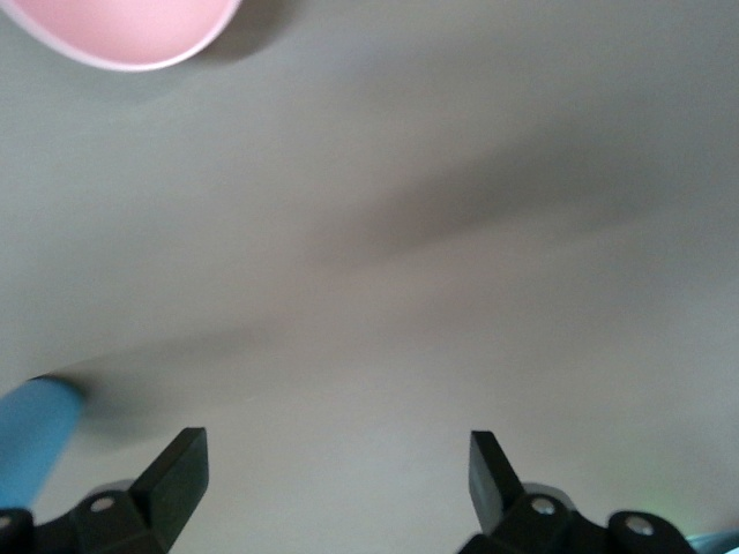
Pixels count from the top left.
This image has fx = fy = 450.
point 69,136 distance to camera = 30 cm
greater camera distance (point 432,84, point 574,346) = Point 574,346
point 14,386 depth estimate = 40 cm
point 639,496 depth estimate = 49 cm
which nearer point 174,166 or point 276,500 = Point 174,166
point 276,500 → point 432,84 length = 44 cm
